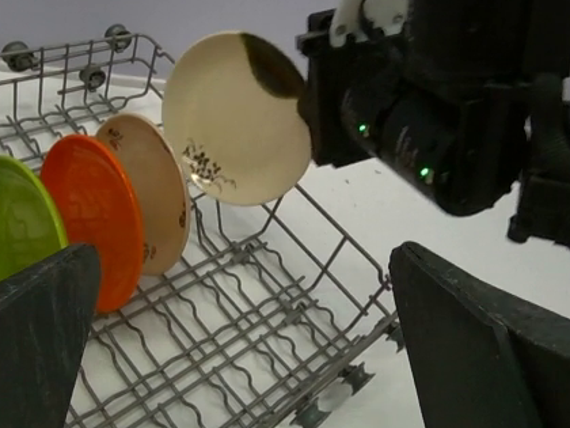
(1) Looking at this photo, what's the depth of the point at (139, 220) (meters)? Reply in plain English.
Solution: The point at (139, 220) lies at roughly 0.396 meters from the camera.
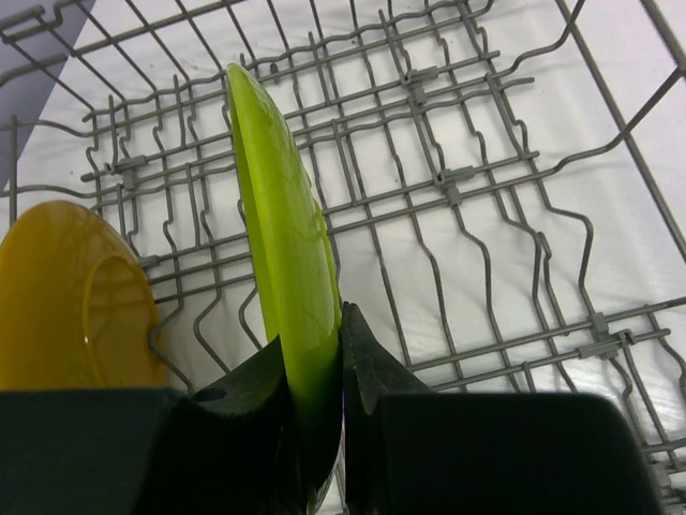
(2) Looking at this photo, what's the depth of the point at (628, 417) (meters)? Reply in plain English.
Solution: The point at (628, 417) lies at roughly 0.033 meters from the camera.
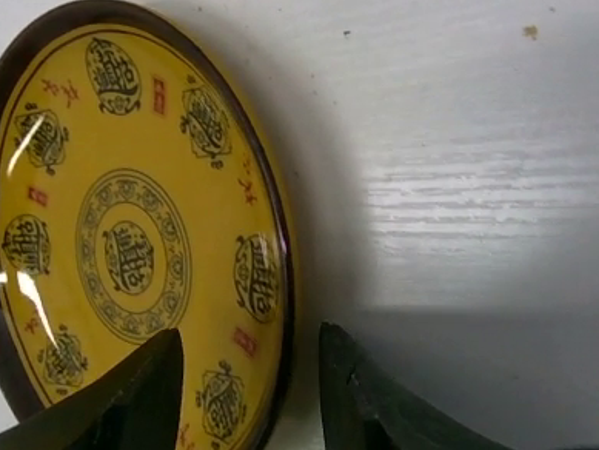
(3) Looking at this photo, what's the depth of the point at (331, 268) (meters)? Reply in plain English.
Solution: The point at (331, 268) lies at roughly 0.144 meters from the camera.
